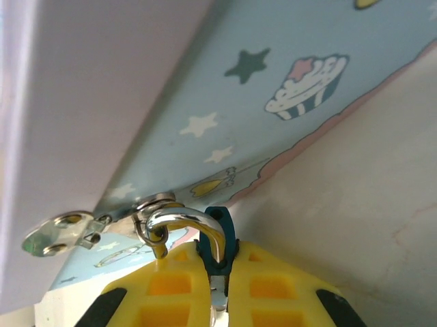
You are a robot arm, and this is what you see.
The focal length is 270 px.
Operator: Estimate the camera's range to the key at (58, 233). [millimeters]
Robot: 69 mm
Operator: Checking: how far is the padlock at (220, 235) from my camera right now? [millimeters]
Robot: 76 mm
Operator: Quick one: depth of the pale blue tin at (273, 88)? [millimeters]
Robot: 56 mm
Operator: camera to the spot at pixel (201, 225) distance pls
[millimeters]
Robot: 74 mm
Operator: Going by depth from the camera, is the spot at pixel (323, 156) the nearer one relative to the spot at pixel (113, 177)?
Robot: no
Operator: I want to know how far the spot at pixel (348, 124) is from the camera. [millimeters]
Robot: 77 mm
